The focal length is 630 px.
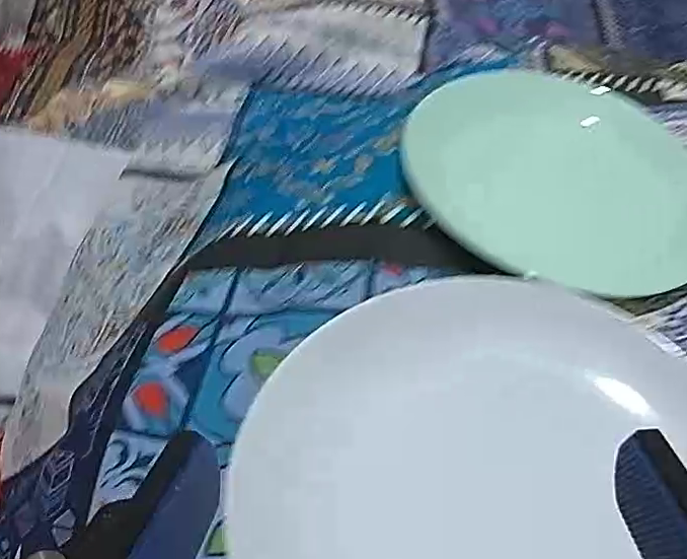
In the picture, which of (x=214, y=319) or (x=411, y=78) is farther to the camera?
(x=411, y=78)

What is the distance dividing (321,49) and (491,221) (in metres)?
0.319

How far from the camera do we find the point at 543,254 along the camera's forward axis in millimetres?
283

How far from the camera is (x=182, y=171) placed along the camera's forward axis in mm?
485

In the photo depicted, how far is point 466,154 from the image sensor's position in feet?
1.102

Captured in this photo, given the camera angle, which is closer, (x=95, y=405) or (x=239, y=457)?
(x=239, y=457)

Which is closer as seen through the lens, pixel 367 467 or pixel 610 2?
pixel 367 467

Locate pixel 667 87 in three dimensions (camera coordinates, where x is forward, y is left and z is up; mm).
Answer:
(388, -229, 139)

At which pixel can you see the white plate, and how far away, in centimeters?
(470, 534), 19.9 centimeters

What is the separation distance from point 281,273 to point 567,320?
5.24 inches

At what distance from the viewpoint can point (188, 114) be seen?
51.8 centimetres

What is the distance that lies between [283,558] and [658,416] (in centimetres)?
15.3

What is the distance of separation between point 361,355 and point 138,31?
707 millimetres

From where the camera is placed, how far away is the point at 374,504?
20.2 cm

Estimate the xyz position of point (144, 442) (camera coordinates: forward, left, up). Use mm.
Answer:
(234, 81, -64)

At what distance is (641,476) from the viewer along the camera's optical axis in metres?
0.092

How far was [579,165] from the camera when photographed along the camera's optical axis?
1.121 ft

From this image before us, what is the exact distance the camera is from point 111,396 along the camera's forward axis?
252mm
